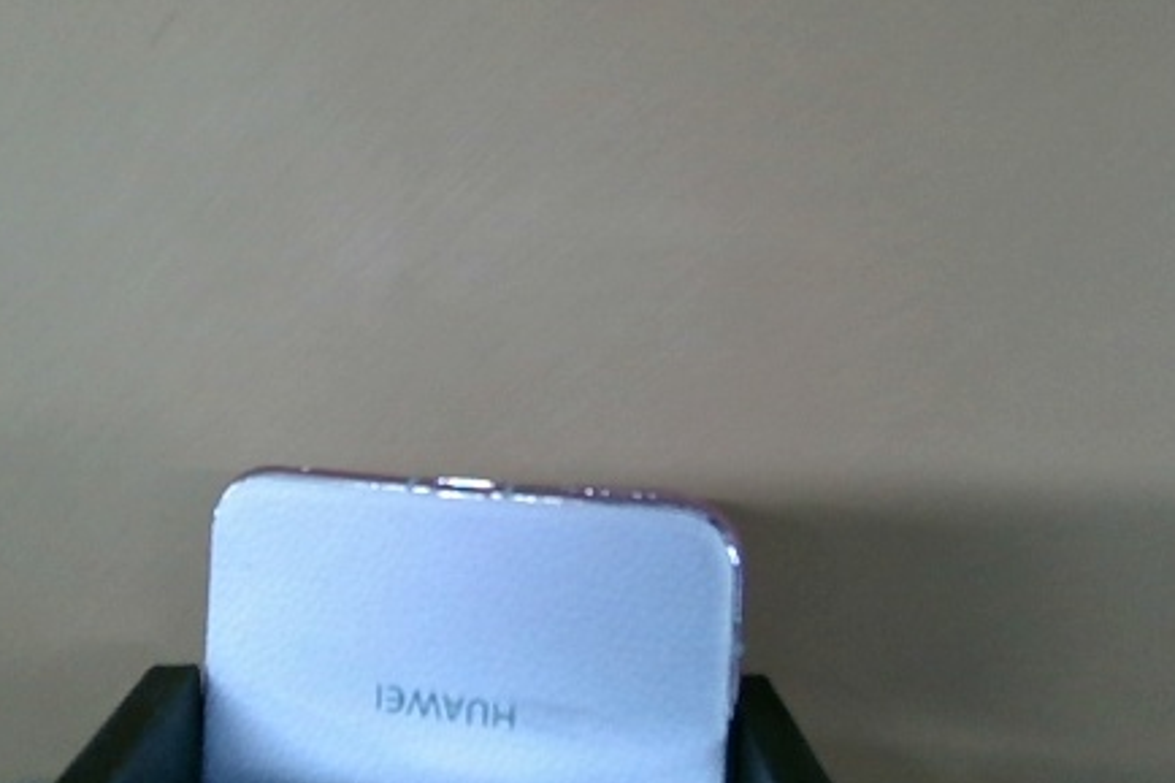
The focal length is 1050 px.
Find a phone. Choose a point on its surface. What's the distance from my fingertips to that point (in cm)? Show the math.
Where the fingertips would meet: pixel (471, 711), depth ≈ 16.4 cm
Phone: pixel (469, 675), depth ≈ 13.5 cm
Ahead = object depth − fingertip depth = 13.5 − 16.4 = -2.9 cm
Right of the fingertips ≈ 0.2 cm
Down from the fingertips ≈ -1.5 cm
Distance = √(ahead² + right² + down²) = √((-2.9)² + 0.2² + (-1.5)²) = 3.3 cm
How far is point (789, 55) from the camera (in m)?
0.166
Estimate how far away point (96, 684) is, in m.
0.172
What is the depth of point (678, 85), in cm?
16.7
